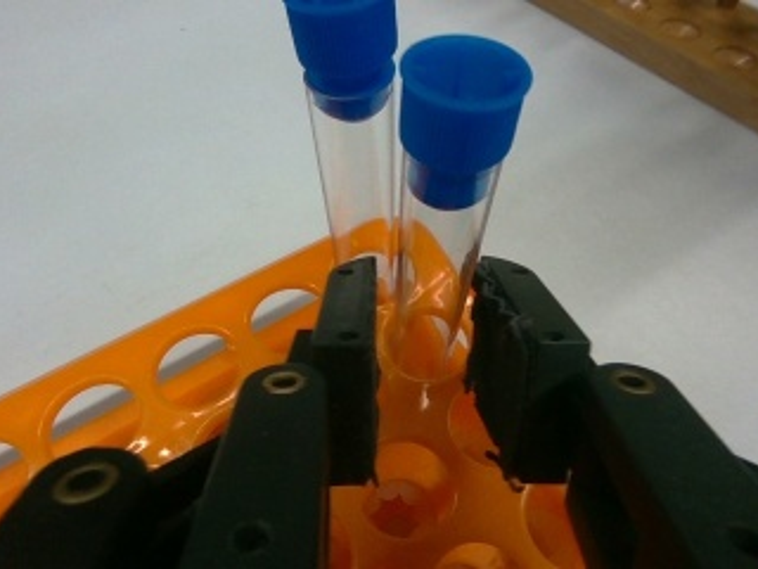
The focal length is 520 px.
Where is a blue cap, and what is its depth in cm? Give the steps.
Position in the image: (467, 77)
Endpoints: (466, 36), (466, 205)
Apparent size = 205 - 36 = 169 px
Actual size ≈ 1.9 cm
Depth = focal length · actual size / apparent size = 520 · 1.9 / 169 = 5.8 cm
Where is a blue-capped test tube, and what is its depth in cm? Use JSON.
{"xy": [342, 29], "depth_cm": 6.9}
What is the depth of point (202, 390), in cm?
9.8
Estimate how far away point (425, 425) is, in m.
0.091
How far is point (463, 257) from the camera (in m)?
0.075
